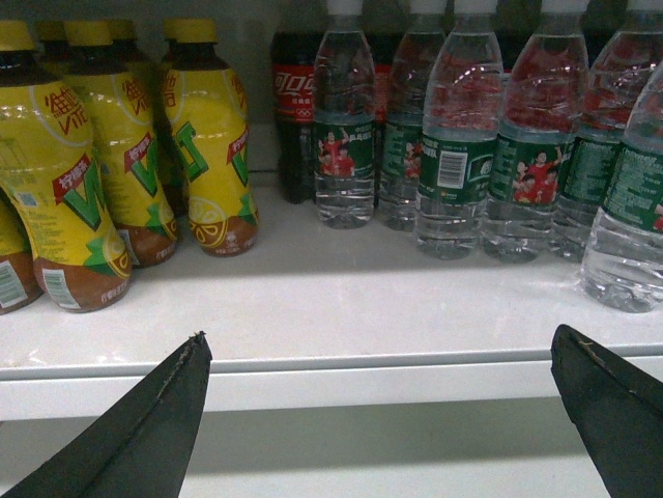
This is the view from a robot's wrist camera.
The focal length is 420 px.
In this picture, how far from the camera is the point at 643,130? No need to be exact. ~28 cm
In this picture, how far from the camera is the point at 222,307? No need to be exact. ~34 cm
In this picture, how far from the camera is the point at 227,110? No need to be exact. ~34 cm
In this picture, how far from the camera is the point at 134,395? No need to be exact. ~8 cm
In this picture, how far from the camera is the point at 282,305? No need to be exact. ~35 cm
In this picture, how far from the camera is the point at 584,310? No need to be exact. ~34 cm
